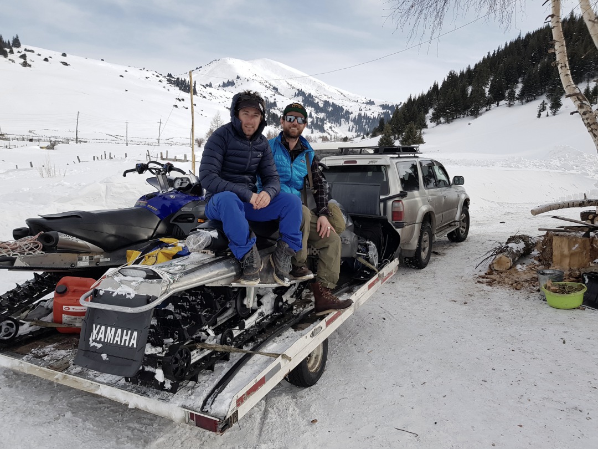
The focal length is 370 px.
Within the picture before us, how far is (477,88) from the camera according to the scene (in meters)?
55.9

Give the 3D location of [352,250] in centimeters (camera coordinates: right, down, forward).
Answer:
(62, 30, 430)

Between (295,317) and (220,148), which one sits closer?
(220,148)

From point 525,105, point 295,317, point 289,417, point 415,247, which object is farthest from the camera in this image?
point 525,105

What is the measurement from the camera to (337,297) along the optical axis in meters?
3.60

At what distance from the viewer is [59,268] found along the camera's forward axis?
306cm

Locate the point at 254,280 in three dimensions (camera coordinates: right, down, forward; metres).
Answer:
(-0.32, 0.40, 2.64)

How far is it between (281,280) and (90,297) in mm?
1341

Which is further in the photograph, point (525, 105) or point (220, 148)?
point (525, 105)

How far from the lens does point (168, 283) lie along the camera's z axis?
2.03 meters

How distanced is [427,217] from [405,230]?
102 centimetres

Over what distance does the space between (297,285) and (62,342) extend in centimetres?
202

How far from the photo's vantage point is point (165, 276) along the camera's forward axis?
208 cm

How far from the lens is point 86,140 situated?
5456 cm

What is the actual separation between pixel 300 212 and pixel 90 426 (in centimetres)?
211

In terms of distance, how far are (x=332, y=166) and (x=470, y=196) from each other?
394 inches

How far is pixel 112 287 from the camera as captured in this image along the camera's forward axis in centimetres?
204

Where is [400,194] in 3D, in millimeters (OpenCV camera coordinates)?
(1600, -478, 5887)

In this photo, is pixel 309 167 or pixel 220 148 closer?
pixel 220 148

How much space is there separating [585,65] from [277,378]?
6822cm

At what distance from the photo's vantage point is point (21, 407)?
2736 millimetres

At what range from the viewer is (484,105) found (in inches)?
2243

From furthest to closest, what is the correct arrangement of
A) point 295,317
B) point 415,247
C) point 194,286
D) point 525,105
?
1. point 525,105
2. point 415,247
3. point 295,317
4. point 194,286
